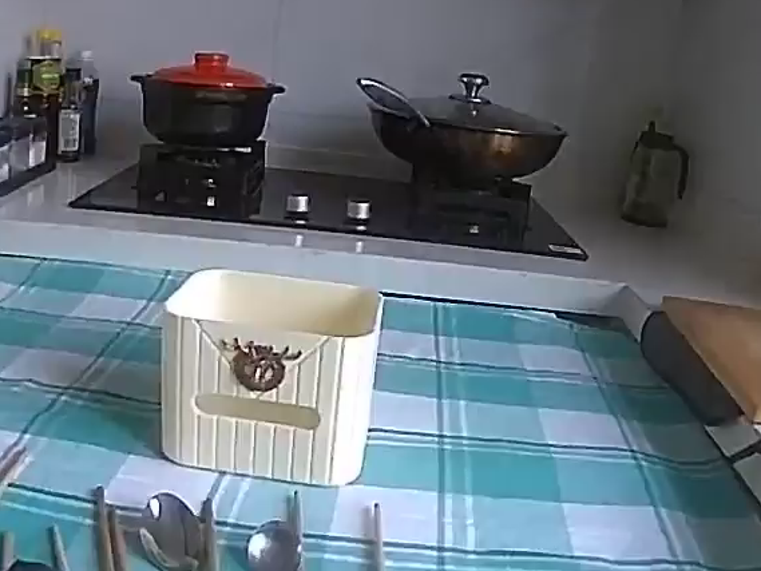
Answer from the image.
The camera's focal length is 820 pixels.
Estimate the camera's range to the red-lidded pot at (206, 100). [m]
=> about 1.223m
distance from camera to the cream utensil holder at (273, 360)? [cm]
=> about 59.7cm
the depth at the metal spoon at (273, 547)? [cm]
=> about 52.4cm
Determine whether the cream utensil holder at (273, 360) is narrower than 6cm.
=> no
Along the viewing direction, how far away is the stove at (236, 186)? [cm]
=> about 129.3cm
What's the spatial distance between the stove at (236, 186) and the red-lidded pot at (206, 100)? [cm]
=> about 14.9cm
